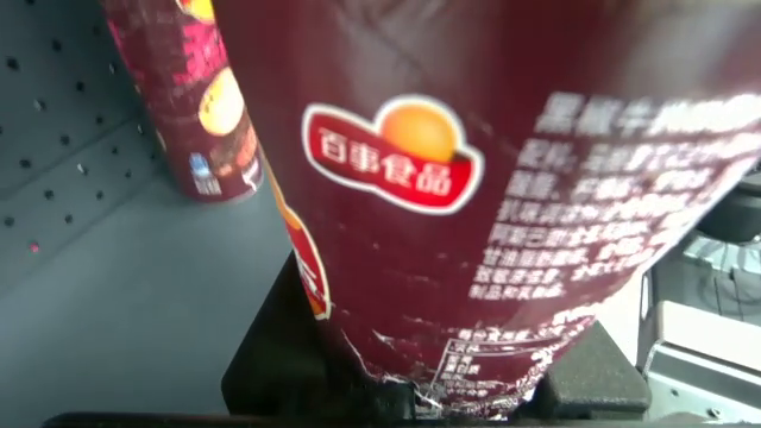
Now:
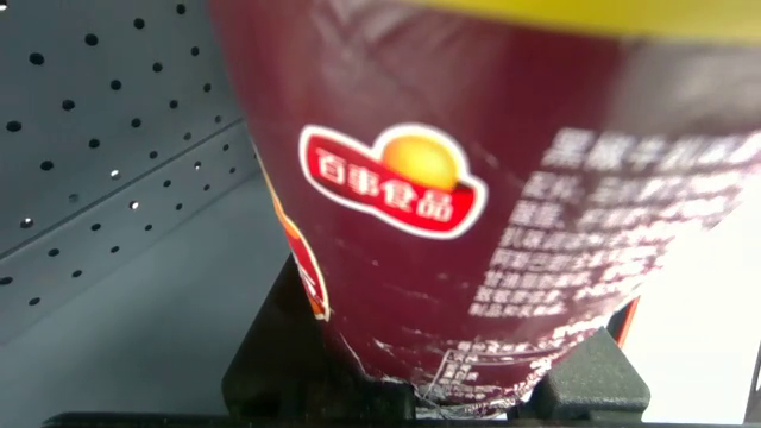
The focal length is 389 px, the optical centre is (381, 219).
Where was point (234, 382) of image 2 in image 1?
on the gripper
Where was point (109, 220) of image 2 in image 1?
out of view
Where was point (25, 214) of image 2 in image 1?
out of view
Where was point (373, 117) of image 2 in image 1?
moved
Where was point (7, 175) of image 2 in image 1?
out of view
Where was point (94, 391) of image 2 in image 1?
out of view
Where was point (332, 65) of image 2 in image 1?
moved
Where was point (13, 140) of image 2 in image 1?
out of view
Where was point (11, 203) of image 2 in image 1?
out of view
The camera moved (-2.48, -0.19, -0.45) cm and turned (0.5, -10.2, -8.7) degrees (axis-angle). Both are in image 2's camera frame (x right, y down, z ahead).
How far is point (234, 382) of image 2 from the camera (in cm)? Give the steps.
Same point in image 1: it moves with the camera, so can't triangulate
Estimated depth ≈ 6.8 cm
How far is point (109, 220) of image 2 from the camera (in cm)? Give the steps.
Same point in image 1: out of view, so can't triangulate
Estimated depth ≈ 23.0 cm
